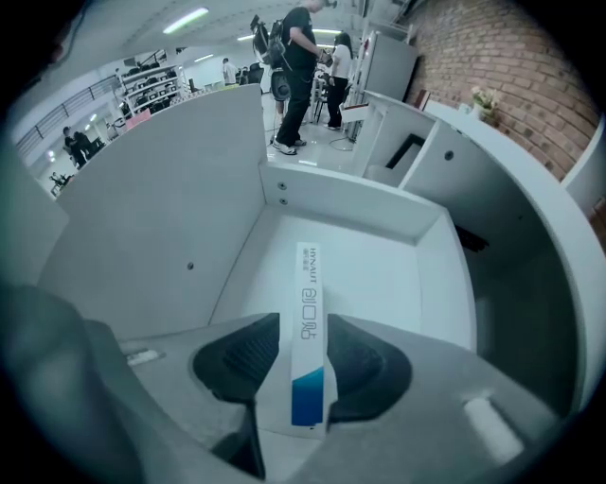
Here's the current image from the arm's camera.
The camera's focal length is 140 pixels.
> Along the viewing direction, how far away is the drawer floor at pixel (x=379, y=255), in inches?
8.6 in
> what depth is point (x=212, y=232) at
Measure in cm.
14.0 cm
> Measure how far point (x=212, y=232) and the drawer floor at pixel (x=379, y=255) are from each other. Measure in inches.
9.4 in
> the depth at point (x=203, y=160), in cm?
9.9 cm
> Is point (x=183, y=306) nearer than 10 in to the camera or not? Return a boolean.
True
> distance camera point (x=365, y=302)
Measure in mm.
182 mm
